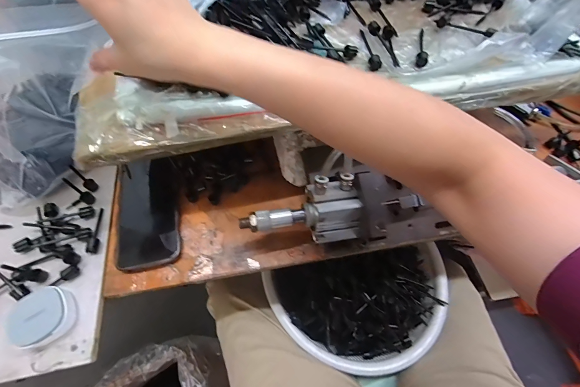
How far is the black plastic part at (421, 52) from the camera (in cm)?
36.7
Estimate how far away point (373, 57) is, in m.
0.355
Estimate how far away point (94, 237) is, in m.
0.353
